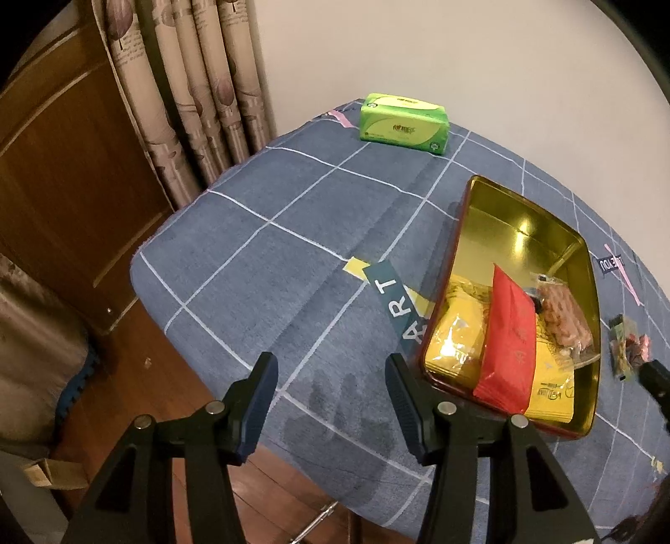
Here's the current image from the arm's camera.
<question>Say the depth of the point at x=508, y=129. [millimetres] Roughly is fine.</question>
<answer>346 mm</answer>
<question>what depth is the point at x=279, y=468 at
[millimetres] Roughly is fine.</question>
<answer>562 mm</answer>
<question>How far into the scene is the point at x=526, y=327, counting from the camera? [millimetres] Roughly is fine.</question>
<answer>152 mm</answer>
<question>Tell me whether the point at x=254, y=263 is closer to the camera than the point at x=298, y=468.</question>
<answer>no</answer>
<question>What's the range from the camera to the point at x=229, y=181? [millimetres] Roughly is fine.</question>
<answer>315 mm</answer>
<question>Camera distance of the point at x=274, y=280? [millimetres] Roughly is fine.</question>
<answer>230 mm</answer>
